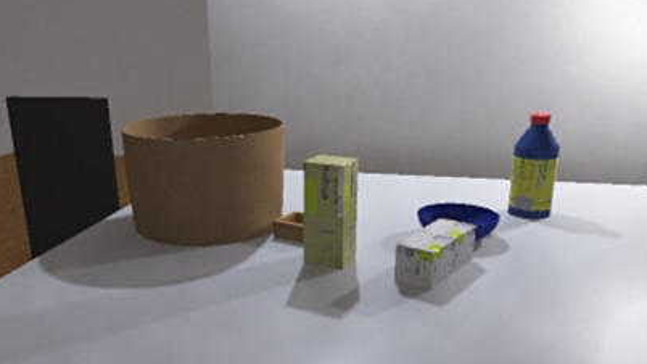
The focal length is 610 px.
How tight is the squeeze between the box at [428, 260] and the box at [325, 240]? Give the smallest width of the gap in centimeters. Approximately 7.1 centimetres
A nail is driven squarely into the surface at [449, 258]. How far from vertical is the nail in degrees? Approximately 90 deg
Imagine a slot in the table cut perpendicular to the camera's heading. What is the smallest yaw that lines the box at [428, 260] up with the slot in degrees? Approximately 55 deg
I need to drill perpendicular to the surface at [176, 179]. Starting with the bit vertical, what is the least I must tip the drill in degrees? Approximately 89 deg
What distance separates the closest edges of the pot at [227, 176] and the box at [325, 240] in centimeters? Approximately 10.3 centimetres
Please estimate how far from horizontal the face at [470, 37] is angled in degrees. Approximately 90 deg
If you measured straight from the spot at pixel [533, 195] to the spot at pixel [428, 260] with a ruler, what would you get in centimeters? Approximately 34.8 centimetres
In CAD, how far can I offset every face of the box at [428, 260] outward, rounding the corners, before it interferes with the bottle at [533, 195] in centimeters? Approximately 22.0 centimetres
